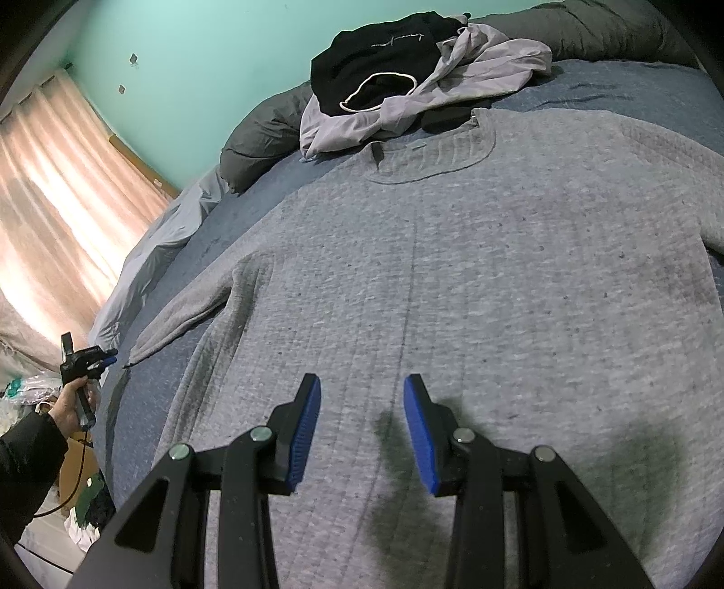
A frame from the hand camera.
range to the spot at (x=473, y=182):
21.5 cm
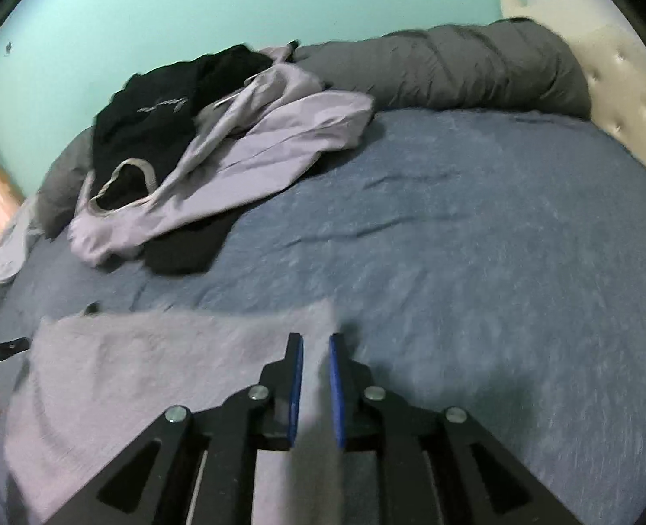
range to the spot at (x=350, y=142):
35.5 cm
